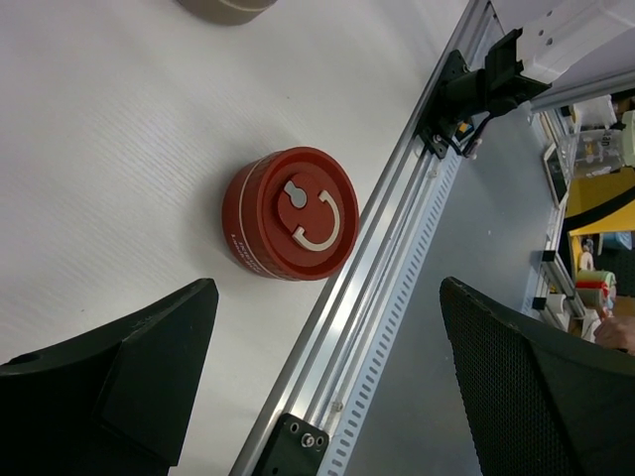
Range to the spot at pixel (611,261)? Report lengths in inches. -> 136.8 inches
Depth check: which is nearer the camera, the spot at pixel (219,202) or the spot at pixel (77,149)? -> the spot at pixel (77,149)
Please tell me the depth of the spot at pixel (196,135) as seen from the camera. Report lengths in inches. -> 13.0 inches
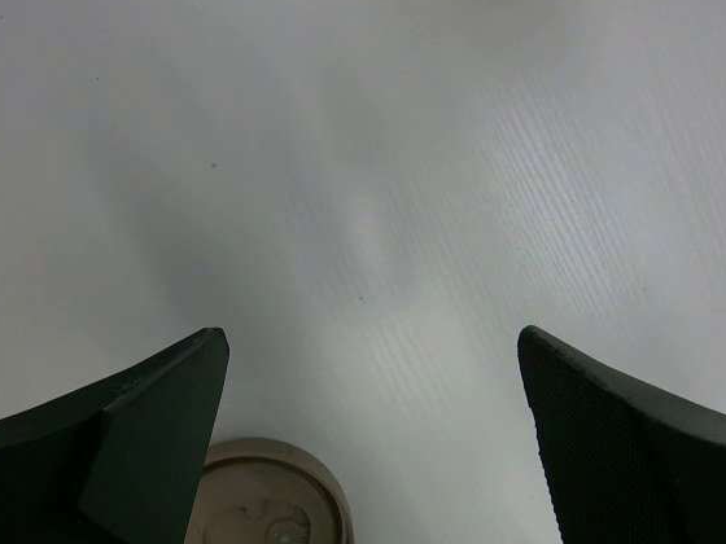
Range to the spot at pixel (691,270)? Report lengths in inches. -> 11.5 inches
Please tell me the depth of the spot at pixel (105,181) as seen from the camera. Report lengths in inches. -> 10.2 inches
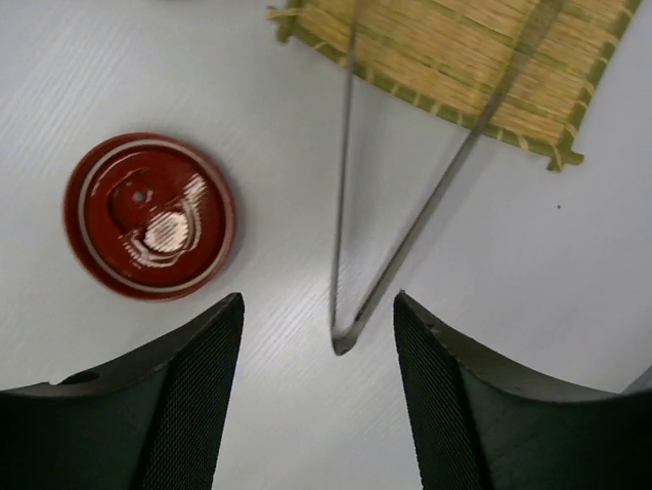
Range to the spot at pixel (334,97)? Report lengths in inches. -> 11.0 inches
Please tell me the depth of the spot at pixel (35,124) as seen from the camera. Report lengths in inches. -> 10.9 inches
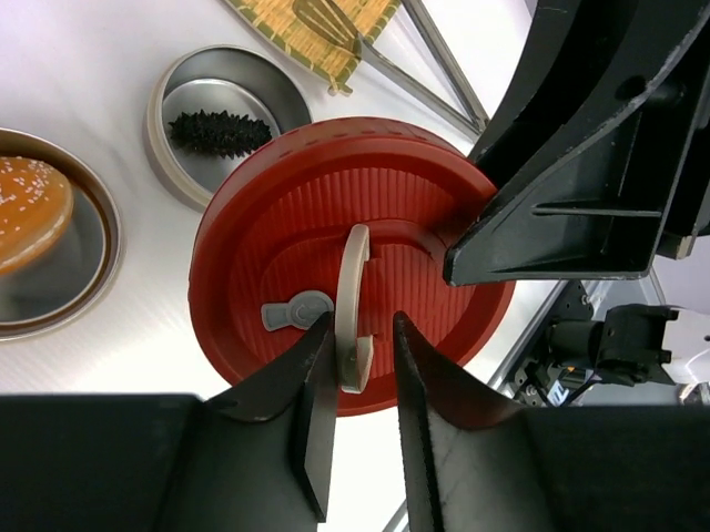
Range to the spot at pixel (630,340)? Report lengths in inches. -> 18.1 inches
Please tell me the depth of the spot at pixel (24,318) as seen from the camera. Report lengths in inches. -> 10.1 inches
